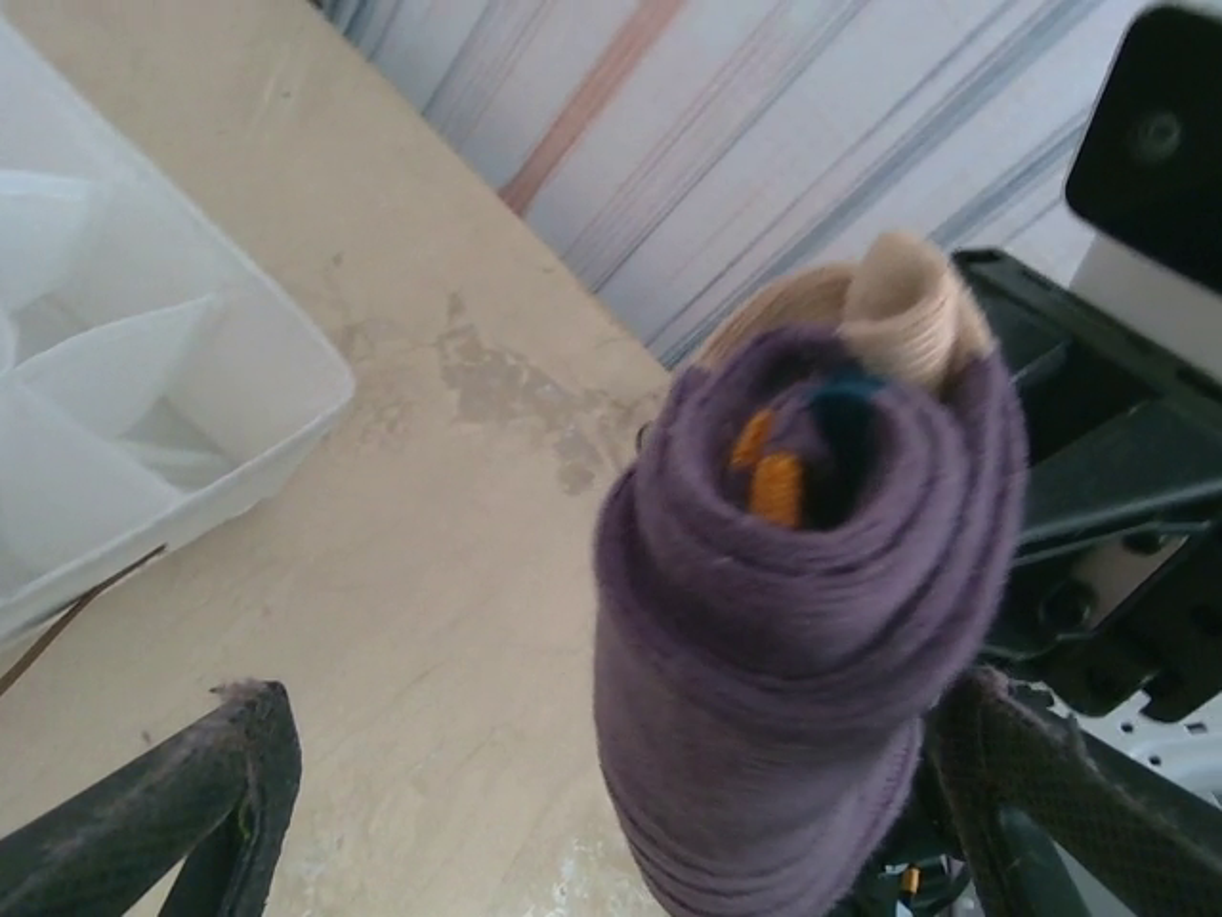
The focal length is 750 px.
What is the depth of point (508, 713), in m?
0.384
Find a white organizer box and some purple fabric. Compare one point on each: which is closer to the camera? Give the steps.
White organizer box: pixel (172, 386), depth ≈ 33.0 cm
Purple fabric: pixel (774, 660), depth ≈ 7.9 cm
Compare the depths: 7.9 < 33.0
Closer to the camera: purple fabric
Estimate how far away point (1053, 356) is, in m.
0.148
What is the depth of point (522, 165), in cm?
70.8
